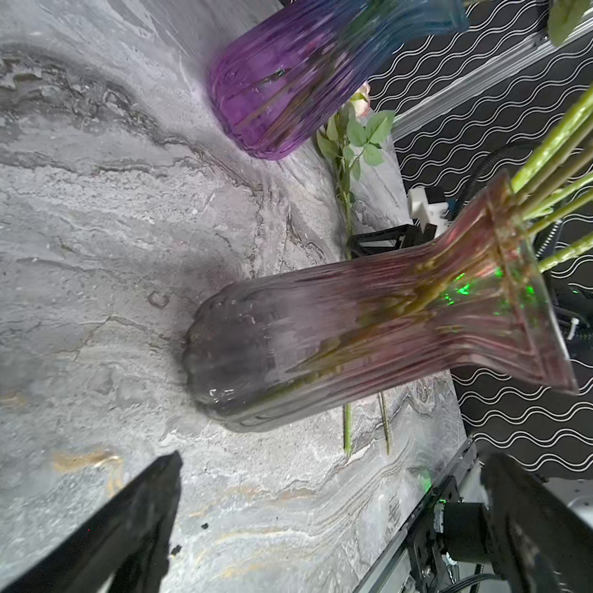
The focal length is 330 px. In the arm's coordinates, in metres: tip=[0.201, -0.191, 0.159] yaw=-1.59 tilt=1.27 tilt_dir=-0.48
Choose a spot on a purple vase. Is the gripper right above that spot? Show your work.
Purple vase: pixel (295, 76)
Going straight down, the gripper lands at: (96, 481)
Error right in the picture: about 0.021 m
Error up in the picture: about 0.293 m
Picture right, in the arm's axes = (cos(yaw), sin(yaw)) = (cos(-1.59), sin(-1.59)) = (-0.019, -1.000)
Picture up, in the arm's axes = (-sin(yaw), cos(yaw)) = (1.000, -0.019)
Move = error right * picture right + error up * picture up = 0.021 * (-0.019, -1.000) + 0.293 * (1.000, -0.019) = (0.293, -0.027) m
Goal = tip + move = (0.201, -0.191) + (0.293, -0.027) = (0.494, -0.218) m
Length of the move = sqrt(0.293^2 + (-0.027)^2) = 0.294 m
Lined up (within 0.02 m)? 0.294 >= 0.02, so no
